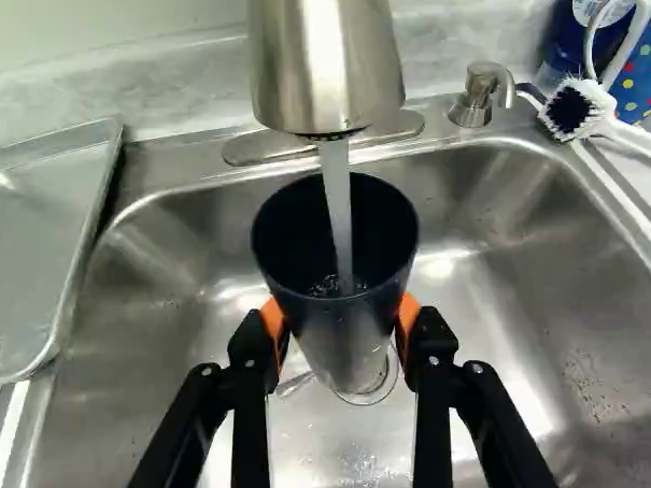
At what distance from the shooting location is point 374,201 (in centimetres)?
15.3

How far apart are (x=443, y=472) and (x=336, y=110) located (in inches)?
4.65

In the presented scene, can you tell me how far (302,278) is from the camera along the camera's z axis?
180 millimetres

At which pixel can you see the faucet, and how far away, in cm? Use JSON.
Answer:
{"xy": [324, 57], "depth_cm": 7.5}

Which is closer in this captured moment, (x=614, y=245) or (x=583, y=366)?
(x=614, y=245)

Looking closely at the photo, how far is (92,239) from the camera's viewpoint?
10.50 inches

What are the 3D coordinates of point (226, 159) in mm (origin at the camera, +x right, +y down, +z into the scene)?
(-125, -107, 335)

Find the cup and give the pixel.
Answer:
[344, 331]

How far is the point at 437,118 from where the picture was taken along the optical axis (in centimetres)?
34.3

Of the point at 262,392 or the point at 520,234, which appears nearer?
the point at 262,392

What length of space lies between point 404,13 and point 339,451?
570 millimetres

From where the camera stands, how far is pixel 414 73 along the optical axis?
357 mm

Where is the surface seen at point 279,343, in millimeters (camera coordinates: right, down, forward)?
(-27, 58, 150)

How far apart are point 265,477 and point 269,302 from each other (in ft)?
0.321

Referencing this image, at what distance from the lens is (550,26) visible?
12.54 inches

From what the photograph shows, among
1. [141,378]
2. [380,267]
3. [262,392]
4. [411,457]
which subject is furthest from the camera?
[411,457]

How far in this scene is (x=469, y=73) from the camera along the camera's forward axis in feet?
0.969

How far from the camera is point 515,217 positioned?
349 mm

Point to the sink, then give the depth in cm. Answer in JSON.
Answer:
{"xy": [534, 336], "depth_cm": 34.4}

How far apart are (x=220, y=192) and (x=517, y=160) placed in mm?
376
